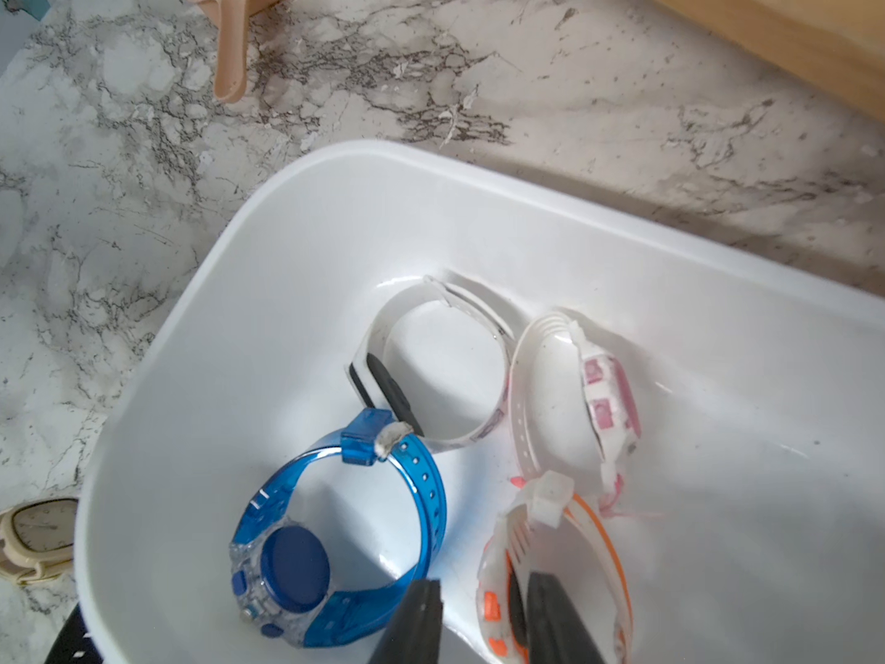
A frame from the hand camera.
Relative to the jaws, the side-to-side position of the blue watch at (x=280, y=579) is 2.6 inches to the left.
The axial distance from the jaws to the blue watch is 1.3 inches.
